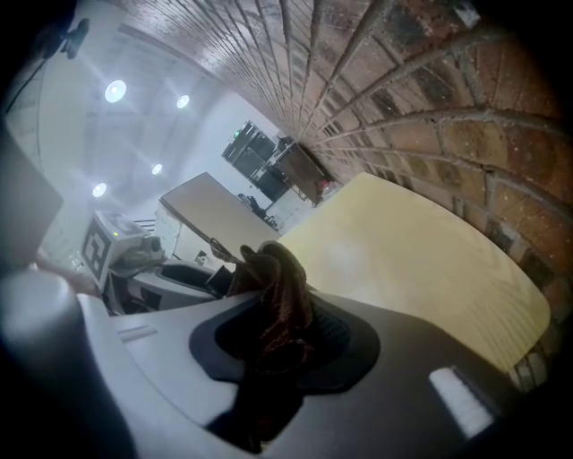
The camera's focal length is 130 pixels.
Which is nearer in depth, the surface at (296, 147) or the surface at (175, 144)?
the surface at (296, 147)
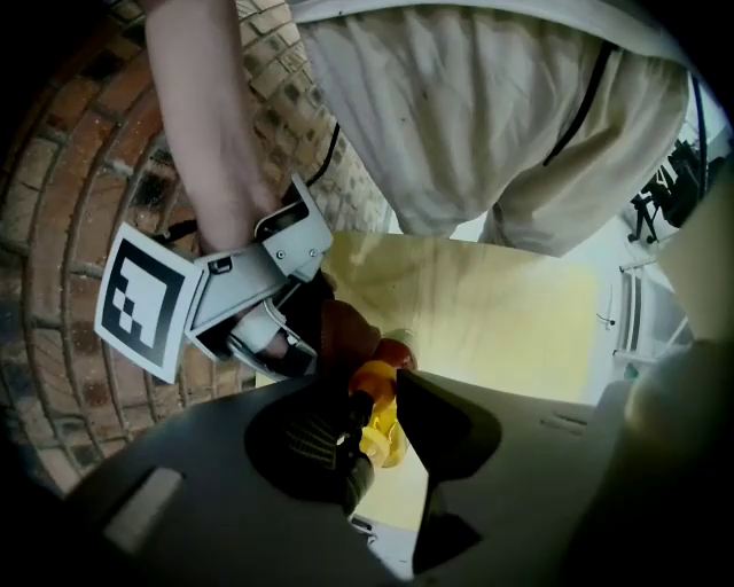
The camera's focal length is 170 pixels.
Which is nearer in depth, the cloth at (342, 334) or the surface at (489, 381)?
the cloth at (342, 334)
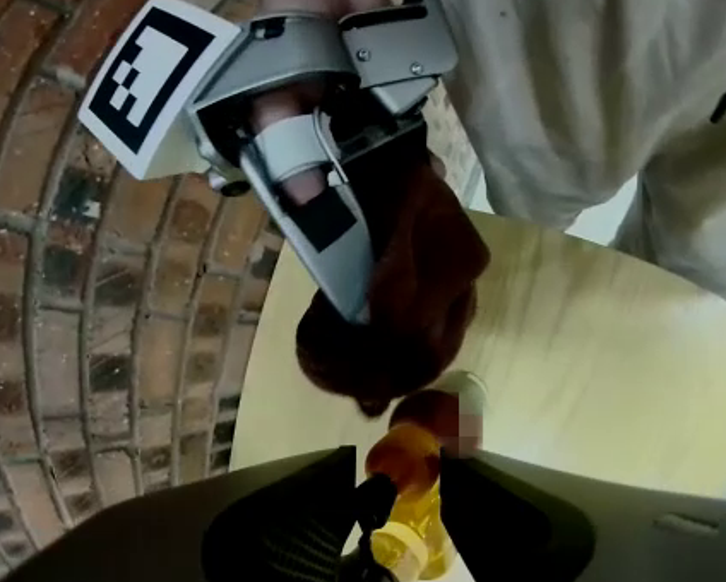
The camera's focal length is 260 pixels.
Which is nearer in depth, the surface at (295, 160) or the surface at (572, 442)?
the surface at (295, 160)
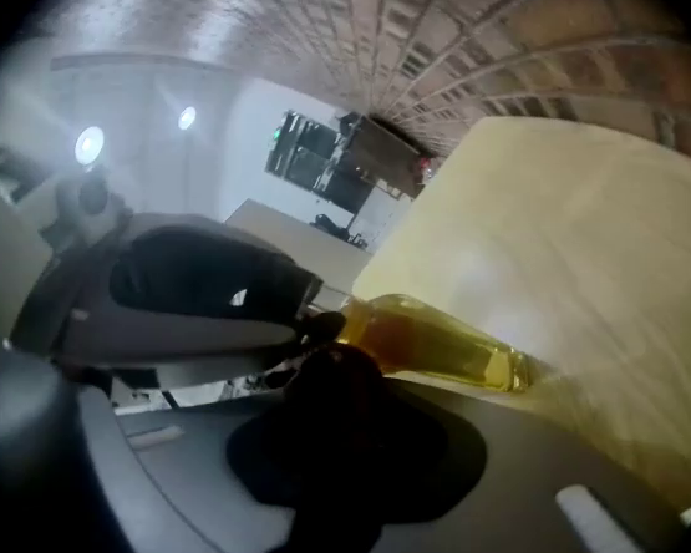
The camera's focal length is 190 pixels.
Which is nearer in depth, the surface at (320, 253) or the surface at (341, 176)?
the surface at (320, 253)
